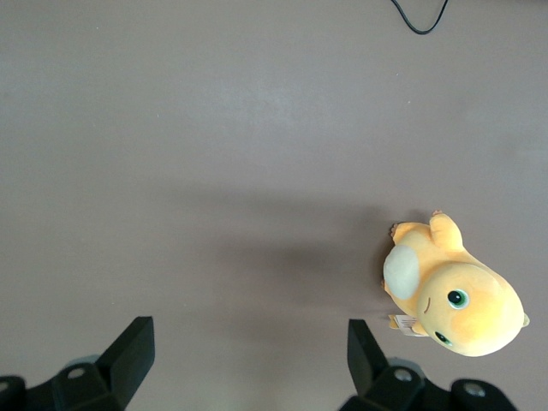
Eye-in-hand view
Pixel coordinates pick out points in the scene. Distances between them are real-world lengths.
Straight-line distance, the spot at column 258, row 224 to the spot at column 125, row 184: 9.1 inches.
In this image, the depth of the spot at column 258, row 224 is roughly 23.0 inches.
Seen from the camera, the spot at column 175, row 394 lies at a depth of 25.4 inches.
The estimated depth of the spot at column 407, row 141 from the camera is 21.9 inches.
The camera depth at the spot at column 266, row 312 is 24.3 inches.
The spot at column 239, row 140 and the spot at column 407, row 141 are 10.8 inches apart.
